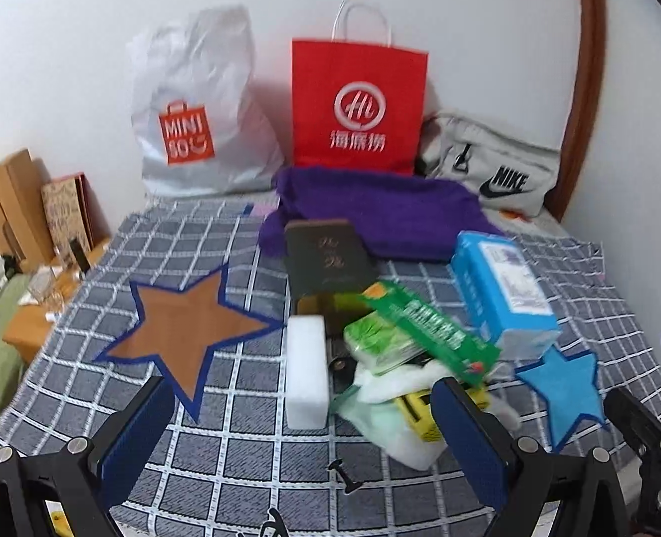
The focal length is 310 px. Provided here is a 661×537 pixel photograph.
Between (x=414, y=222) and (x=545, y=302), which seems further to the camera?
(x=414, y=222)

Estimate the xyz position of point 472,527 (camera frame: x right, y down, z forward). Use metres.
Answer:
(0.119, 0.197, 0.156)

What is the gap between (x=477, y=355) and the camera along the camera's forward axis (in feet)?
0.727

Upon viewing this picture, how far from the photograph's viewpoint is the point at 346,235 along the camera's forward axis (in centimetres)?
32.9

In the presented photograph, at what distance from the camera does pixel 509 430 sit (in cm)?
22.1

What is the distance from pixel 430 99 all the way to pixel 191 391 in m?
0.678

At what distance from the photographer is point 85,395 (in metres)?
0.201

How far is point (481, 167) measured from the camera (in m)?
0.526

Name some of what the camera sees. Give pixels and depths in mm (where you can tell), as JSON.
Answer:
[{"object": "white foam block", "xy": [307, 370], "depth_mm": 209}, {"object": "wooden nightstand", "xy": [34, 330]}, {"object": "white plastic bag", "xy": [196, 109], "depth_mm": 373}, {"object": "orange star", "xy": [189, 327], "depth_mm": 286}]

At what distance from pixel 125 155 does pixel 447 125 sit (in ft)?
2.328

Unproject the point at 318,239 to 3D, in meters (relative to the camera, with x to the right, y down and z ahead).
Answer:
(-0.013, -0.030, 0.317)

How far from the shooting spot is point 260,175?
0.498m

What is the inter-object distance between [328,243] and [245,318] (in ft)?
0.374

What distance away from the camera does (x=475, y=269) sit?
12.78 inches

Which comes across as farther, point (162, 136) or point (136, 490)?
point (162, 136)

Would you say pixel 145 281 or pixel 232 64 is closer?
pixel 145 281

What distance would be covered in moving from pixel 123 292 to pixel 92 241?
1.776 ft

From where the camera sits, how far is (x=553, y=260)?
0.460 metres
